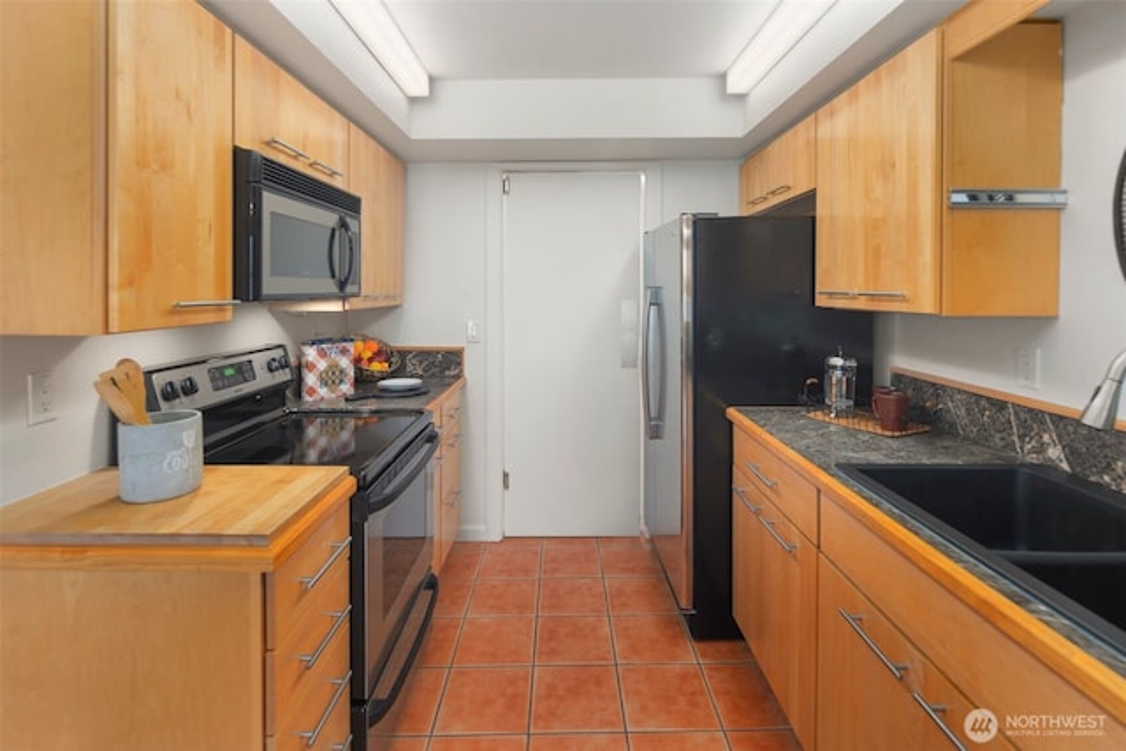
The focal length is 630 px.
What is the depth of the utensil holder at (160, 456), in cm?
132.6
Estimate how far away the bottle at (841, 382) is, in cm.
244.7
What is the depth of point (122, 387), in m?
1.31
